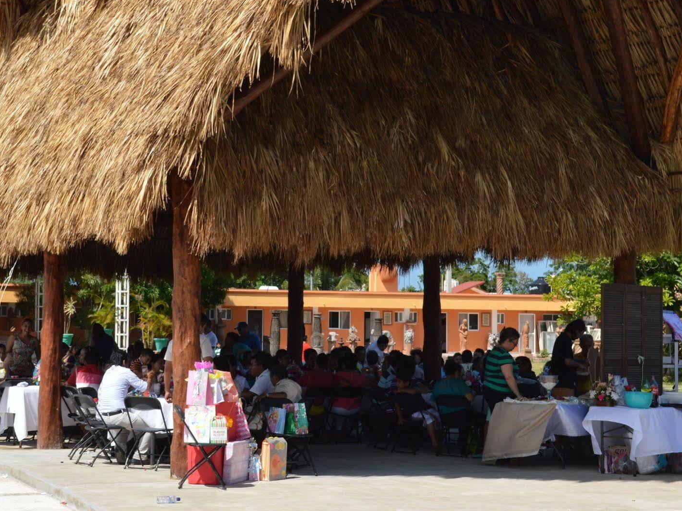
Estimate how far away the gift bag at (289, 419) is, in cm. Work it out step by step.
Edge pixels: (290, 403), (290, 435)
True size ≈ 32.3 cm
Size in pixels = 435 - 403 = 32 px
Focal length ≈ 1060 px
Depth = focal length · true size / size in pixels = 1060 · 32.3 / 32 = 1069.9 cm
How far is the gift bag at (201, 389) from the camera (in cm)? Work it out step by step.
Edge pixels: (199, 369), (199, 405)
True size ≈ 33.1 cm
Size in pixels = 405 - 369 = 36 px
Depth = focal length · true size / size in pixels = 1060 · 33.1 / 36 = 974.6 cm
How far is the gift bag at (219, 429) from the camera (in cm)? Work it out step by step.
Edge pixels: (218, 415), (218, 444)
True size ≈ 26.3 cm
Size in pixels = 444 - 415 = 29 px
Depth = focal length · true size / size in pixels = 1060 · 26.3 / 29 = 961.3 cm
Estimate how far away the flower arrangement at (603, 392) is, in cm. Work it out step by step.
Edge pixels: (589, 394), (615, 394)
True size ≈ 27.6 cm
Size in pixels = 615 - 589 = 26 px
Depth = focal length · true size / size in pixels = 1060 · 27.6 / 26 = 1125.2 cm
